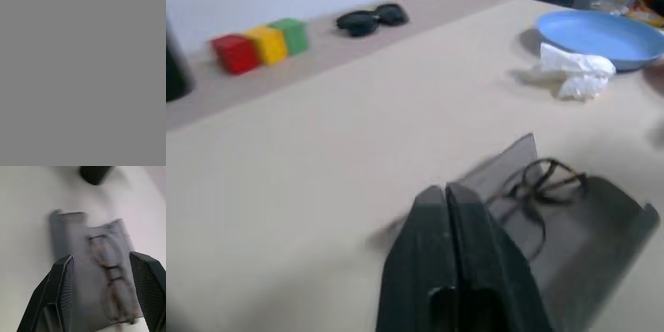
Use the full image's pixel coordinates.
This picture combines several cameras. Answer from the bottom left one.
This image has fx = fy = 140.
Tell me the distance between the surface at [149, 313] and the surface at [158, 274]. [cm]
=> Approx. 2.1 cm
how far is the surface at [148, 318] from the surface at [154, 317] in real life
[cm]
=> Approx. 0.6 cm
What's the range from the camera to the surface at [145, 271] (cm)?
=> Approx. 7.3 cm
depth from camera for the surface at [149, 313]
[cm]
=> Approx. 7.0 cm
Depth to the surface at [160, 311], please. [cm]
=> Approx. 5.9 cm
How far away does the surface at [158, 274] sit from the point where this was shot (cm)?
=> Approx. 6.5 cm
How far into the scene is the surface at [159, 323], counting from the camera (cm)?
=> Approx. 6.1 cm
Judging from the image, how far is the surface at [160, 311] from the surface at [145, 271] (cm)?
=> Approx. 2.0 cm
